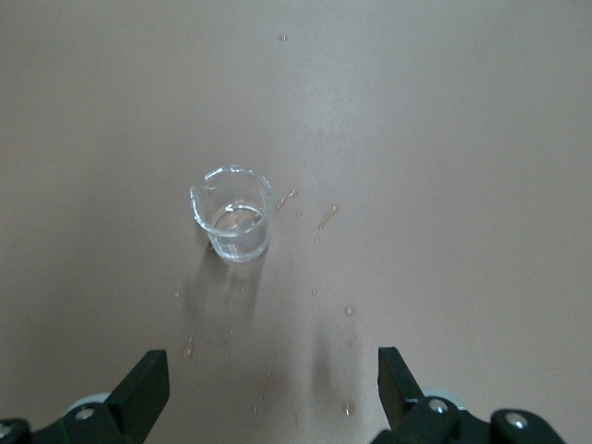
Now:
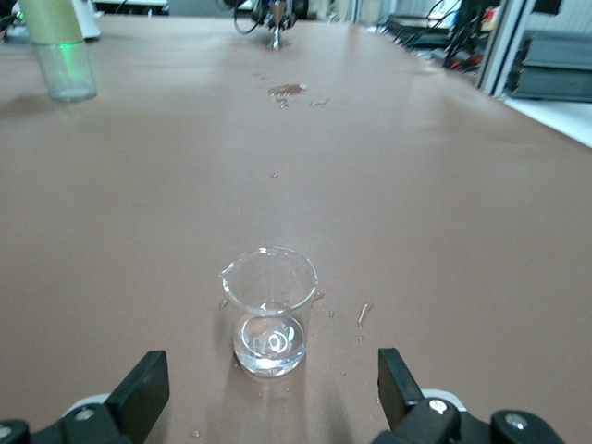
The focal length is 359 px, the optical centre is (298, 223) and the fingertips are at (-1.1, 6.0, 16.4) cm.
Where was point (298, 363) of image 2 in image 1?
[259, 255]
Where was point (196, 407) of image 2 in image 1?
[178, 276]
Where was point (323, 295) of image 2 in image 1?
[296, 193]
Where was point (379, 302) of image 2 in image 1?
[345, 206]
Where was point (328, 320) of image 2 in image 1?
[295, 218]
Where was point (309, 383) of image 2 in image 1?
[265, 271]
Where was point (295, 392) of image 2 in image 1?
[252, 276]
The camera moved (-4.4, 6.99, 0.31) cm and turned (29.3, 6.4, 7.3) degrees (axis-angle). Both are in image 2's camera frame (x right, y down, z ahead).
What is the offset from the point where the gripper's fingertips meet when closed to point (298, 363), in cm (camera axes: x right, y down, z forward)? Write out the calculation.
Match in image 1: (259, 255)
Lens distortion: small
Corrected for the turn = (259, 255) rotated by (-29.3, -6.4, -7.3) degrees = (223, 481)
Disparity in y = 481 - 363 = 118 px
Pixels from centre = 481 - 223 = 258 px
Depth = (focal length * move down - pixels from centre * move ahead) / disparity = (359 * 6.99 - 258 * 0.31) / 118 = (2509.41 - 79.98) / 118 = 2429.43 / 118 = 20.6 cm
Right of the camera = (x - centre x) * depth / focal length = (298 - 298) * 20.6 / 359 = 0.0 cm
Down from the camera = (y - centre y) * depth / focal length = (363 - 223) * 20.6 / 359 = 8.0 cm
From the fingertips = (right, down, depth) - fingertips = (0.0, 8.0, 20.6) - (-1.1, 6.0, 16.4) = (1.1, 2.0, 4.2) cm
Between the fingers? no
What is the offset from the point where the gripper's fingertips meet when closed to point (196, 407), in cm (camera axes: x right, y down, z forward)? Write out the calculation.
Match in image 1: (178, 276)
Lens distortion: small
Corrected for the turn = (178, 276) rotated by (-29.3, -6.4, -7.3) degrees = (115, 536)
Disparity in y = 536 - 407 = 129 px
Pixels from centre = 536 - 223 = 313 px
Depth = (focal length * move down - pixels from centre * move ahead) / disparity = (359 * 6.99 - 313 * 0.31) / 129 = (2509.41 - 97.03) / 129 = 2412.38 / 129 = 18.7 cm
Right of the camera = (x - centre x) * depth / focal length = (196 - 298) * 18.7 / 359 = -5.3 cm
Down from the camera = (y - centre y) * depth / focal length = (407 - 223) * 18.7 / 359 = 9.6 cm
From the fingertips = (right, down, depth) - fingertips = (-5.3, 9.6, 18.7) - (-1.1, 6.0, 16.4) = (-4.2, 3.6, 2.3) cm
Between the fingers? no
